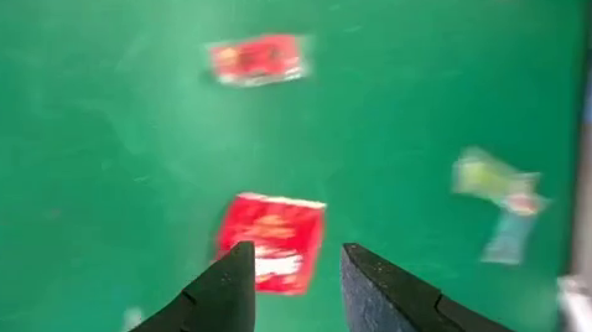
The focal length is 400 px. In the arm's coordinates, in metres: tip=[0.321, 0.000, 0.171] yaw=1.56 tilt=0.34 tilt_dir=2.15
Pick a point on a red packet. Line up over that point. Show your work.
Red packet: pixel (278, 222)
Going straight down, the gripper lands at: (206, 178)
Error right in the picture: about 0.050 m
Error up in the picture: about -0.033 m
Picture right, in the arm's axes = (cos(yaw), sin(yaw)) = (cos(1.56), sin(1.56)) = (0.011, 1.000)
Picture up, in the arm's axes = (-sin(yaw), cos(yaw)) = (-1.000, 0.011)
Move = error right * picture right + error up * picture up = 0.050 * (0.011, 1.000) + (-0.033) * (-1.000, 0.011) = (0.034, 0.050) m
New position = tip + move = (0.321, 0.000) + (0.034, 0.050) = (0.355, 0.050) m
Length of the move = sqrt(0.034^2 + 0.050^2) = 0.060 m
Lined up before the move (within 0.02 m)? 0.060 >= 0.02, so no
